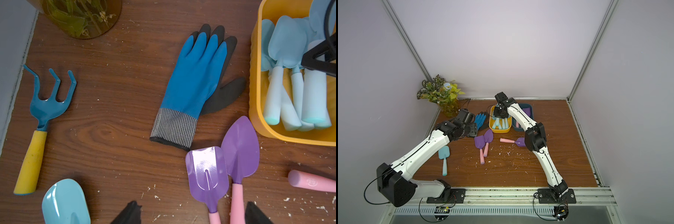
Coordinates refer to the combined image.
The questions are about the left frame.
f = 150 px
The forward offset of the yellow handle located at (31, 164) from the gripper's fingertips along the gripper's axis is 13.5 centimetres.
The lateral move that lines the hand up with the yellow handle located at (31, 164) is 27.7 centimetres left.
